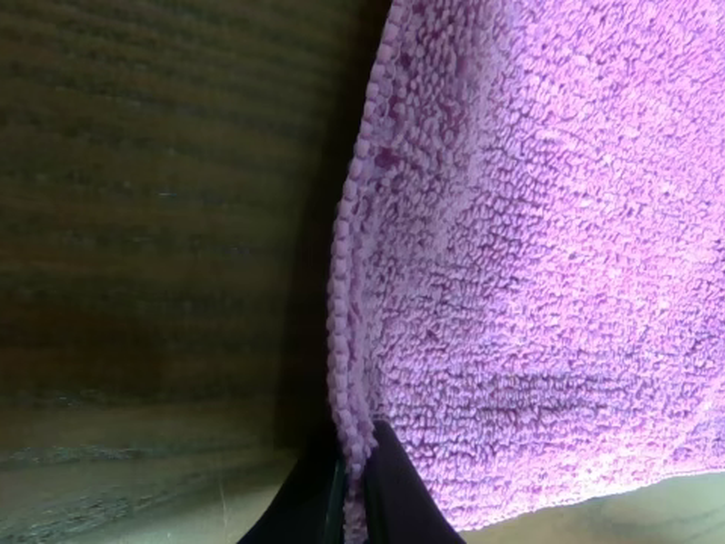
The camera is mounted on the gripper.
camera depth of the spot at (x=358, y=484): 8.1 cm
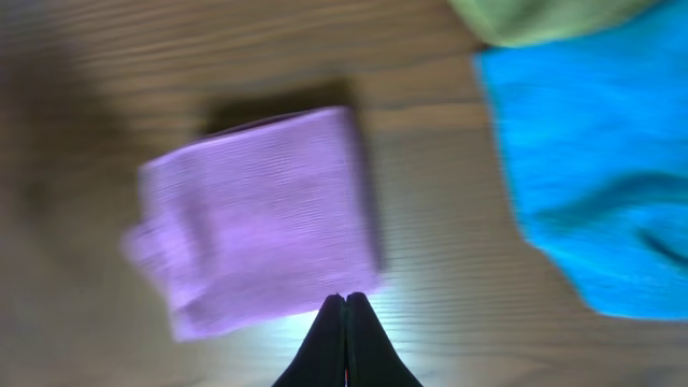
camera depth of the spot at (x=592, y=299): 22.5 cm
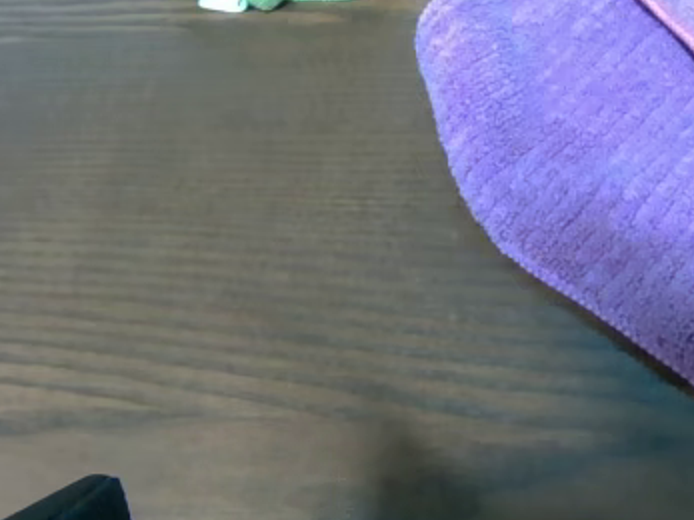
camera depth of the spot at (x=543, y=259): 20.4 cm
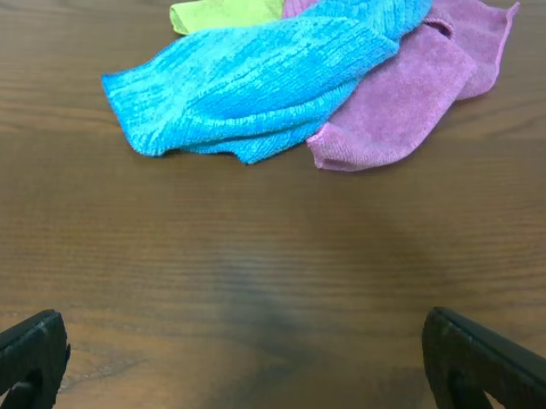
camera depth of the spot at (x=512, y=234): 26.1 cm
